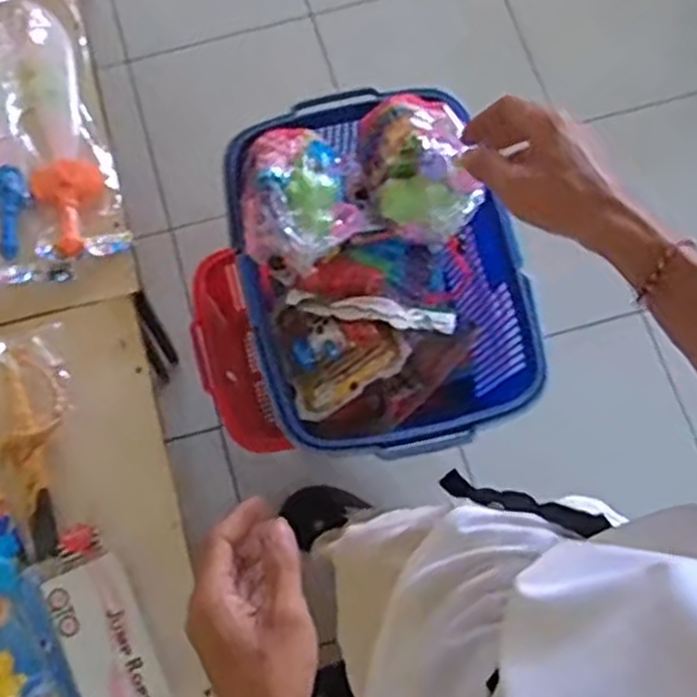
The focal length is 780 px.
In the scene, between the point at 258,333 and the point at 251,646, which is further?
the point at 258,333

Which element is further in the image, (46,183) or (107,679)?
(46,183)

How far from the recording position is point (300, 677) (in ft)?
1.371

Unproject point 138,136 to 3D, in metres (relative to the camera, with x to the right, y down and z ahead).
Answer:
(-0.433, -0.434, 1.553)

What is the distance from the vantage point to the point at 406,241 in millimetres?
888

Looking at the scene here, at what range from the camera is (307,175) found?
80.6 centimetres

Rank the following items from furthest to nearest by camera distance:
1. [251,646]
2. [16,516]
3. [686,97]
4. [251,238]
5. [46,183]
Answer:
[686,97] → [46,183] → [16,516] → [251,238] → [251,646]

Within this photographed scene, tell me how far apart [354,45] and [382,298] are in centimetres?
101.1

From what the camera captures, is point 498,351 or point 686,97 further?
point 686,97

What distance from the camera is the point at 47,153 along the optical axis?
105.0cm

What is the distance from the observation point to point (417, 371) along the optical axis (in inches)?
36.21

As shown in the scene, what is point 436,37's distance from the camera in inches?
66.95

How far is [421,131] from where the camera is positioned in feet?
2.746

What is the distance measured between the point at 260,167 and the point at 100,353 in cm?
34.8

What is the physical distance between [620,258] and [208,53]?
4.405 ft

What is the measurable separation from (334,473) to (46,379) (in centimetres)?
55.0

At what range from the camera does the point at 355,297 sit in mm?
835

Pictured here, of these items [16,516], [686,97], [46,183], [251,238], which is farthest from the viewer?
[686,97]

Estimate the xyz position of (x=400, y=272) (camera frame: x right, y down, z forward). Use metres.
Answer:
(0.054, -0.086, 0.890)

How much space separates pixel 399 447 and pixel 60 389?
0.447 m

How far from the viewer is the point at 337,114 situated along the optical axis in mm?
908

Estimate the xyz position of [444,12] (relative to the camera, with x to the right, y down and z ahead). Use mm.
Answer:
(196, -716, 1695)

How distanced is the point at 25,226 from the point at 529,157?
738mm
